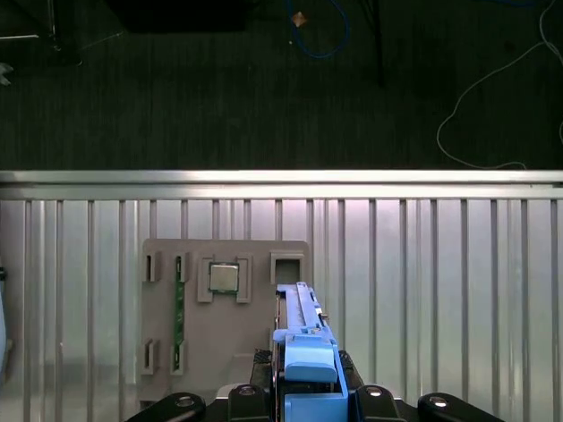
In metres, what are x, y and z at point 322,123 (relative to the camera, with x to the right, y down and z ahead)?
(0.148, -0.314, 1.278)

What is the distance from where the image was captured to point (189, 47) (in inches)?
50.01

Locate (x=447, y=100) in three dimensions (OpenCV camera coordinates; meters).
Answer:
(0.611, -0.408, 1.299)

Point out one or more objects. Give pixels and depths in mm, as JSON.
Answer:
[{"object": "grey fixture", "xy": [220, 327], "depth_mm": 436}, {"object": "chip", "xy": [226, 278], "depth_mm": 426}]

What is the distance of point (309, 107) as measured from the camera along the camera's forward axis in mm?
1278

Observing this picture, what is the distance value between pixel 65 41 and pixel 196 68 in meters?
0.476

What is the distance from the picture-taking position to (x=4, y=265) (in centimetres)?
44.0

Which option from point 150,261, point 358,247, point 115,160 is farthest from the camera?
point 115,160

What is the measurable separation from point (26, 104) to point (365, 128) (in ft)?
4.000

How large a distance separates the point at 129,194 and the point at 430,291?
0.404 metres

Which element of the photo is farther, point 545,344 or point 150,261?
point 545,344

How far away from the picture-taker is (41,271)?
17.37 inches

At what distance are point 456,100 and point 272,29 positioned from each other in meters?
0.724

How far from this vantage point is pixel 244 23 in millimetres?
1277

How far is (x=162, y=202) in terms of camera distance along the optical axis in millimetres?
446

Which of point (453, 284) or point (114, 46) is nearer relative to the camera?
point (453, 284)

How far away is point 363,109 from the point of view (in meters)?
1.285

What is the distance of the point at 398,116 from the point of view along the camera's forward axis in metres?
1.290
